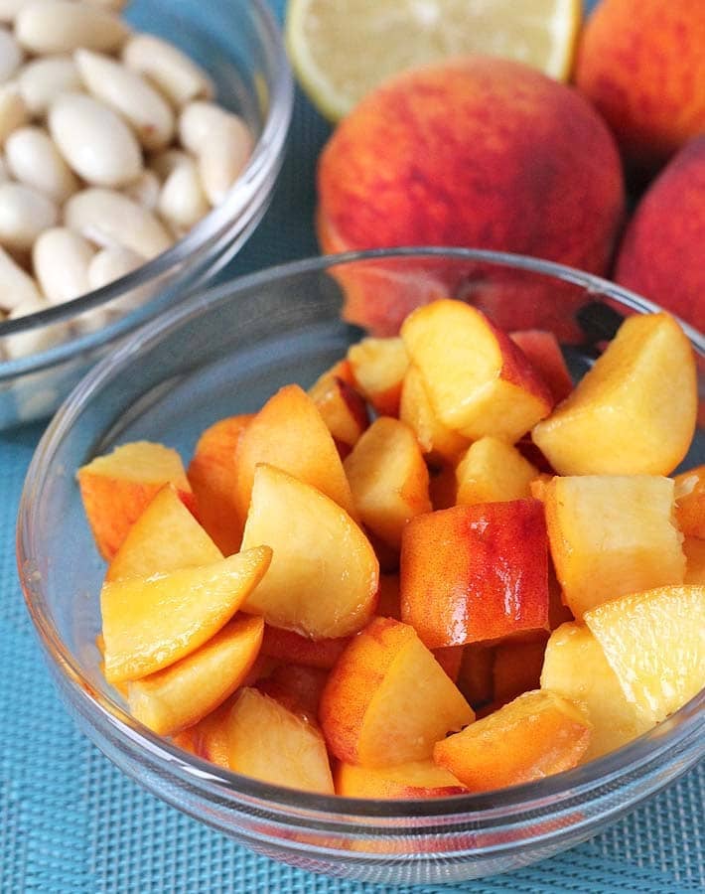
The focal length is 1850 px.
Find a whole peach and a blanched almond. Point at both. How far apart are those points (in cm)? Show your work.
Whole peach: at (467, 179), depth ≈ 39.7 cm
Blanched almond: at (116, 222), depth ≈ 40.2 cm
Offset across the image ≈ 7.6 cm
Depth offset = 40.2 - 39.7 = 0.5 cm
Distance = √(offset across the image² + depth offset²) = √(7.6² + 0.5²) = 7.6 cm
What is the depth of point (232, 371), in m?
0.381
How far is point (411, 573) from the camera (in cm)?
31.6
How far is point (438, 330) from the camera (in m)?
0.339
